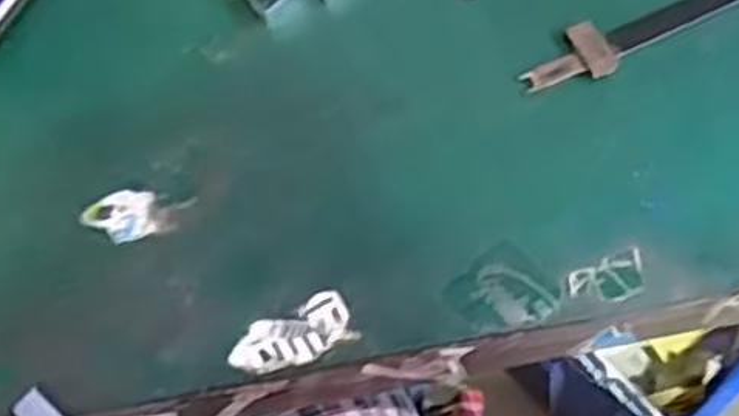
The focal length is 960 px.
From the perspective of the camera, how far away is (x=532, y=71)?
382 mm

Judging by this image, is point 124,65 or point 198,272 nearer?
point 198,272

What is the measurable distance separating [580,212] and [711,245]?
0.051 metres

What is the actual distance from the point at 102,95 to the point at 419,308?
155 mm

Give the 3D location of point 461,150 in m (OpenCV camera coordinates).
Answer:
(0.036, -0.022, 0.372)

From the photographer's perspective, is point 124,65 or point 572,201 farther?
point 124,65

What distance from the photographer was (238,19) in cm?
40.2

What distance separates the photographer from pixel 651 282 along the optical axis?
1.131 feet

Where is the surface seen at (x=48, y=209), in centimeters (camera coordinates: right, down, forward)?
(-11.8, 0.1, 37.4)

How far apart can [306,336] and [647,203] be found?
137 millimetres

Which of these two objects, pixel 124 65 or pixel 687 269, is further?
pixel 124 65

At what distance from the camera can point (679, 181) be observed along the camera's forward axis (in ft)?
1.187

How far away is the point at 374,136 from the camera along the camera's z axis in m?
0.376

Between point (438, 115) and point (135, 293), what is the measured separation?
13.2cm

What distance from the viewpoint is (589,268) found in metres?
0.348

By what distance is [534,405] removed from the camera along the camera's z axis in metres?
0.998

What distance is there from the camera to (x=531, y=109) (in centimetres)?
37.7

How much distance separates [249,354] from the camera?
344 mm

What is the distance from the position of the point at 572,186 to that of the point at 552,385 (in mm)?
670

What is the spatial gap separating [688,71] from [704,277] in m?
0.089

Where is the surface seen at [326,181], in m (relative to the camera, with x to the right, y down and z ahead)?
(-0.015, -0.010, 0.371)
